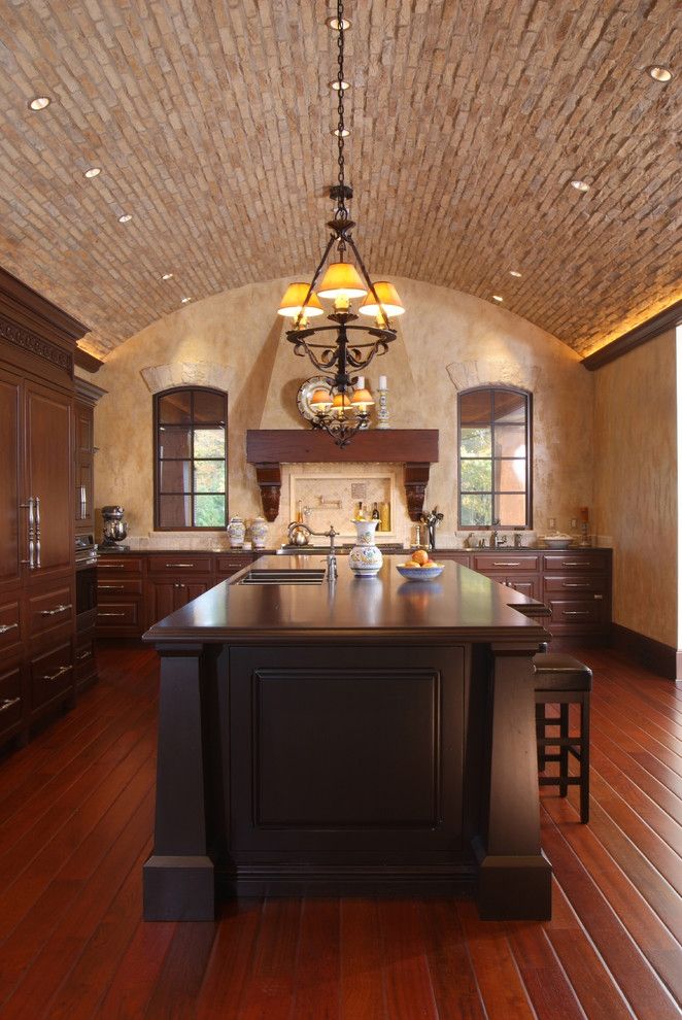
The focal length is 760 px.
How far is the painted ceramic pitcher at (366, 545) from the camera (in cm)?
411.3
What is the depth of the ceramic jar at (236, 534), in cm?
777.0
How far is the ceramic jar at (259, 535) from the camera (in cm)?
777.7
